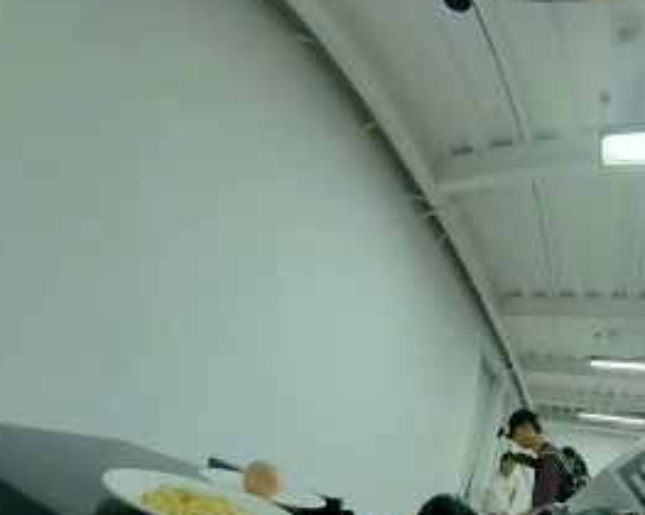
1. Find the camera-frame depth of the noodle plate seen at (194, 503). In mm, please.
215mm
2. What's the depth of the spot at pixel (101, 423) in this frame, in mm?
702mm
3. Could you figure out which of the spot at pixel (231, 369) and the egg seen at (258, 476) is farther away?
the spot at pixel (231, 369)
